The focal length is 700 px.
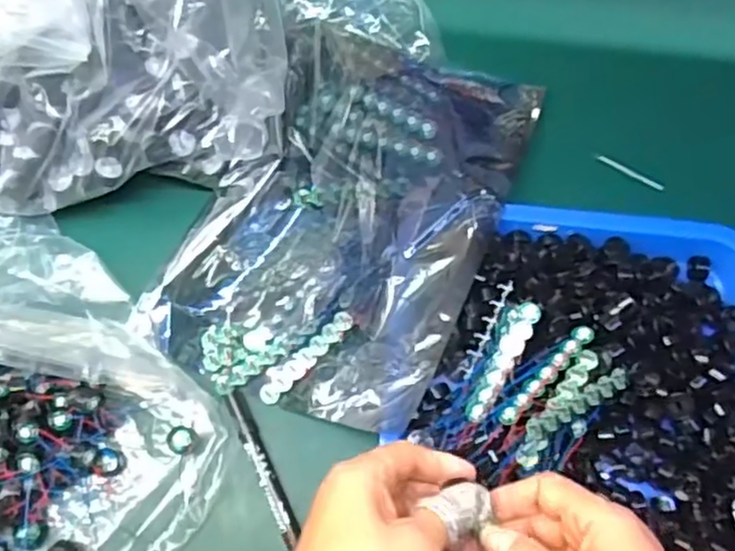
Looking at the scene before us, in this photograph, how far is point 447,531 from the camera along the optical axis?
1.096 feet

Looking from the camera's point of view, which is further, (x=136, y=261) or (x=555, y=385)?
(x=136, y=261)

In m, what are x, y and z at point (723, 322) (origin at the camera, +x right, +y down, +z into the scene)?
(0.287, 0.038, 0.572)

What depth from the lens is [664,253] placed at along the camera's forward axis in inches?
23.68

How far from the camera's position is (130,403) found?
0.538m

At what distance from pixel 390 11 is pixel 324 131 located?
0.516 feet

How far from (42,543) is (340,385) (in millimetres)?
250

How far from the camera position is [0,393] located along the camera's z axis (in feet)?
1.718

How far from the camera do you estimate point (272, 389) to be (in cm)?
54.8

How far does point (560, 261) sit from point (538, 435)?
15.0 centimetres

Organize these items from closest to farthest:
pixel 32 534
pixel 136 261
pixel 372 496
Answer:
1. pixel 372 496
2. pixel 32 534
3. pixel 136 261

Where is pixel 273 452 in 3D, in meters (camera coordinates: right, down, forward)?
(-0.073, 0.137, 0.537)

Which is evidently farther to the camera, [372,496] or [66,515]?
[66,515]

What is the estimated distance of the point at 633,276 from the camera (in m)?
0.553

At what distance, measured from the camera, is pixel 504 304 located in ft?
1.727

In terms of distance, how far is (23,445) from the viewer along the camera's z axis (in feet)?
1.627

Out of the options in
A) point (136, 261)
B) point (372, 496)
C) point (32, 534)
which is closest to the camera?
point (372, 496)

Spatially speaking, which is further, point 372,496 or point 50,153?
point 50,153

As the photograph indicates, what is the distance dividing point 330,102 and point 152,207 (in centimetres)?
18.5

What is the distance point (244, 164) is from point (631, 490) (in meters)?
0.389

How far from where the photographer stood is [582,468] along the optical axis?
1.646 ft

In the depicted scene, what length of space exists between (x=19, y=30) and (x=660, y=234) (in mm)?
514

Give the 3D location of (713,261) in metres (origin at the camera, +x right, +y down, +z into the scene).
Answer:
(0.283, -0.011, 0.582)
